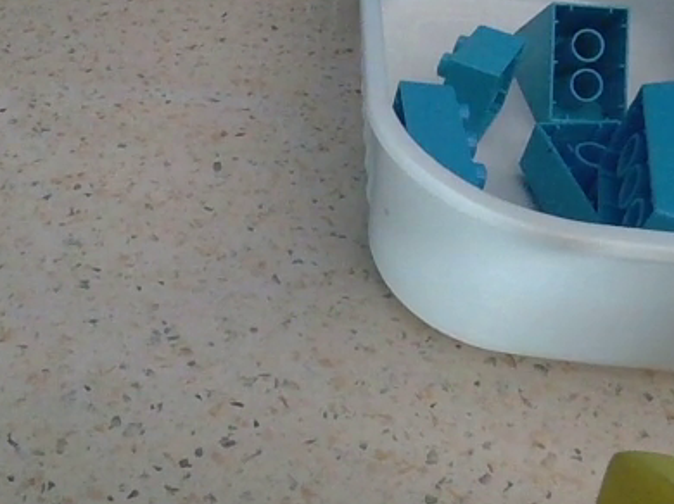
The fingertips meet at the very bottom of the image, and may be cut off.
How deep is the blue brick located at (x=481, y=66) relative to the fingertips, in the gripper's pointing direction? Measure in cm. Roughly is fine. Spell it out. Answer: Eighteen centimetres.
How far left or right of the fingertips is the blue brick located at (x=481, y=66)? Measure in cm. Roughly is fine. Spell it out. Answer: Eight centimetres to the right.
Homework: given the wrist camera view, must the robot's hand move up or down to point directly at the blue brick located at (x=481, y=66)? Answer: Up.
